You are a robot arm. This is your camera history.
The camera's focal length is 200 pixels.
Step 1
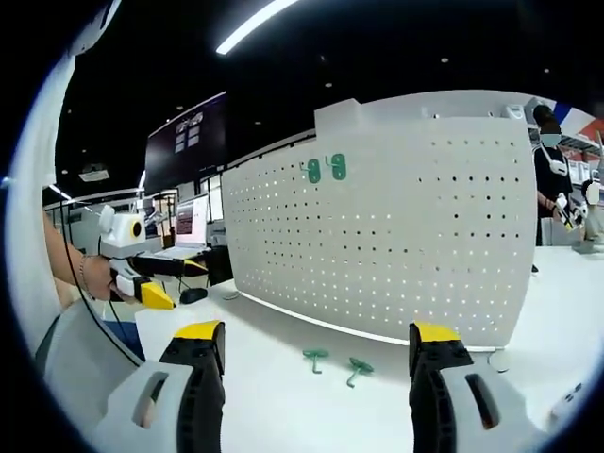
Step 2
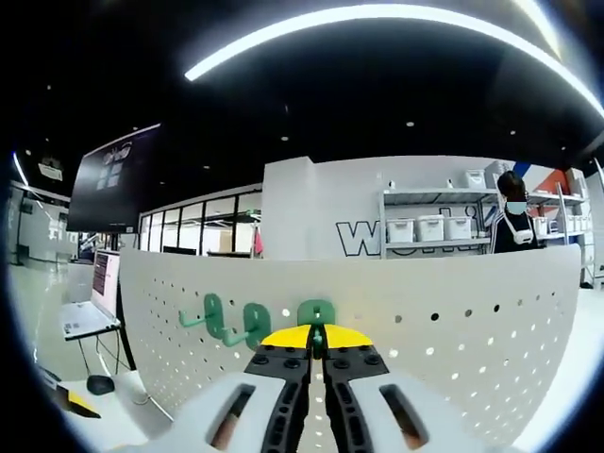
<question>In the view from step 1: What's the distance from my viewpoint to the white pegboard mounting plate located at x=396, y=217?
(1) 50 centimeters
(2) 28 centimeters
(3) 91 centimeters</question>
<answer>(2)</answer>
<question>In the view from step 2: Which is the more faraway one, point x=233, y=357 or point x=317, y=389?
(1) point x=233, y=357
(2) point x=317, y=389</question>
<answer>(1)</answer>
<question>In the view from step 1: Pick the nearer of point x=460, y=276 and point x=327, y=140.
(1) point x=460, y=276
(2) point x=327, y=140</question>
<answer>(1)</answer>
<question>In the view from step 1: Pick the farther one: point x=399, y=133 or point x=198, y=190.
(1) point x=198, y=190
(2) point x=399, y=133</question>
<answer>(1)</answer>
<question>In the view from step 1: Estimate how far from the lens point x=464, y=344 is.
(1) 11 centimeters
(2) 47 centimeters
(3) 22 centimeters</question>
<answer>(3)</answer>
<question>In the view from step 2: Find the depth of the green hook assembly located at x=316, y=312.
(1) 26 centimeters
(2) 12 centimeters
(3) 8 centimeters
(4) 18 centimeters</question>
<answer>(2)</answer>
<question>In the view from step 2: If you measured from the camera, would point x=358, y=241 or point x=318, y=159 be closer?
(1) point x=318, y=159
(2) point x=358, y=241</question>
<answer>(2)</answer>
